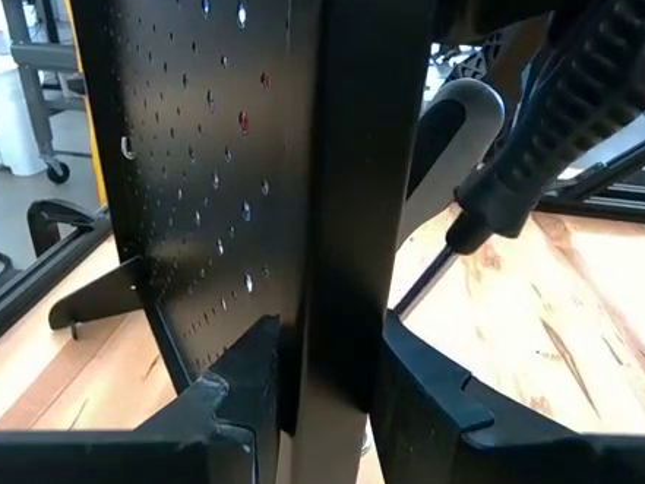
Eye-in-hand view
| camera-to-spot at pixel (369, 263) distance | 85 millimetres. |
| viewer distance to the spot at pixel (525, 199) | 134 millimetres. |
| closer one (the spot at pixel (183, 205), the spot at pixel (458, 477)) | The spot at pixel (458, 477). |
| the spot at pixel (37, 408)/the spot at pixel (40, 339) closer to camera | The spot at pixel (37, 408). |
